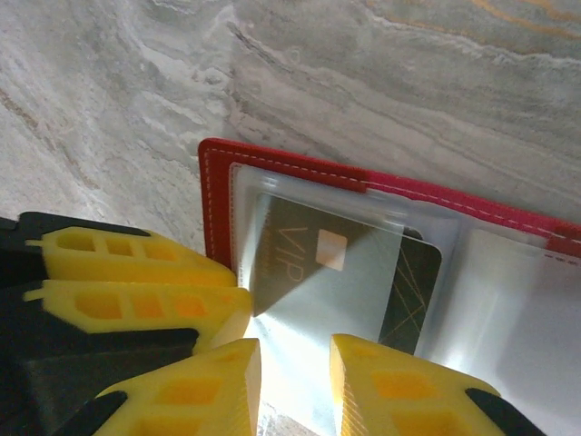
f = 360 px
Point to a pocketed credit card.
(408, 291)
